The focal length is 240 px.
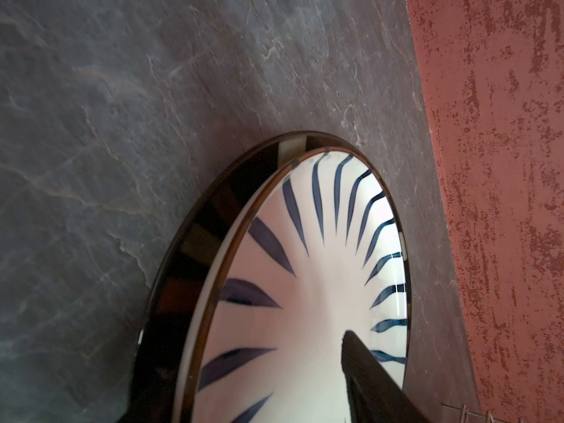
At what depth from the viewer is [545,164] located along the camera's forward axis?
0.32 metres

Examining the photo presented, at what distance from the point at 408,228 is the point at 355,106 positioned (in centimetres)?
15.6

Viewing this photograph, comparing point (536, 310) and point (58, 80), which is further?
point (536, 310)

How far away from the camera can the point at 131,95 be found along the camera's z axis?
101 millimetres

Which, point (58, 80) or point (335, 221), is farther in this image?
point (335, 221)

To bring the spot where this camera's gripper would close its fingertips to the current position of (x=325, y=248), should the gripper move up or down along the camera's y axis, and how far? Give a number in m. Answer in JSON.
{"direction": "up", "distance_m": 0.028}

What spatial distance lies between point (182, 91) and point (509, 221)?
465 millimetres

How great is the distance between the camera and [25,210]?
0.255 ft

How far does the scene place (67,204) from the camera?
0.09m

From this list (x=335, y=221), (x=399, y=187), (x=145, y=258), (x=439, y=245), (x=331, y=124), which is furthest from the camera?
(x=439, y=245)

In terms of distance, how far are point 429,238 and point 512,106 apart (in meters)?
0.18

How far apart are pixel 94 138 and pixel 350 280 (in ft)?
0.55

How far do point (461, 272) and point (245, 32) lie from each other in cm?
50.1

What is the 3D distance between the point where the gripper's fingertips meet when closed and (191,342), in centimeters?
3.6

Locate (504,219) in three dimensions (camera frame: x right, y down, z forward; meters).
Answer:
(0.331, 0.012, 0.370)

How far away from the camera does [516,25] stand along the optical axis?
290 mm

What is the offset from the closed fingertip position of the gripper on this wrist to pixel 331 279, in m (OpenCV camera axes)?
(0.037, -0.008, 0.064)

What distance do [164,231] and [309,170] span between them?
79 millimetres

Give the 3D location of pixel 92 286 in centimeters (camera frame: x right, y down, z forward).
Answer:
(-7.4, 2.7, 8.9)

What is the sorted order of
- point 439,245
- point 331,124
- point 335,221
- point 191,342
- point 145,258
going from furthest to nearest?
1. point 439,245
2. point 331,124
3. point 335,221
4. point 145,258
5. point 191,342

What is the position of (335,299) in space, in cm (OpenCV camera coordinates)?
(3.6, 5.5, 16.1)

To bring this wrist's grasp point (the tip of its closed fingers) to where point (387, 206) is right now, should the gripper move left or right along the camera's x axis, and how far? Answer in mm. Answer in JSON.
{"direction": "right", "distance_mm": 89}

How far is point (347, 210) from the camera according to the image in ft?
0.54

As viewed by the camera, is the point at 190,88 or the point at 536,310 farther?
the point at 536,310

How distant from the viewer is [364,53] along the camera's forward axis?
9.50 inches

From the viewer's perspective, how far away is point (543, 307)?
1.243ft

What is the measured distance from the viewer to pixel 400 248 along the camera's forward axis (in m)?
0.21
